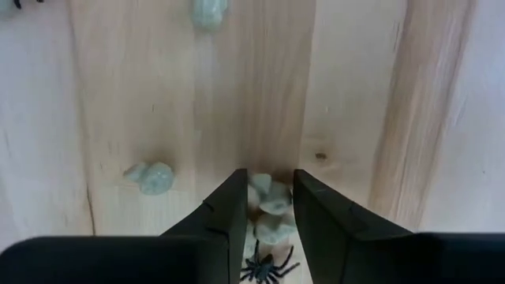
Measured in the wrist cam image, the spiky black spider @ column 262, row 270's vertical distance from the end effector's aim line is 4 centimeters down.
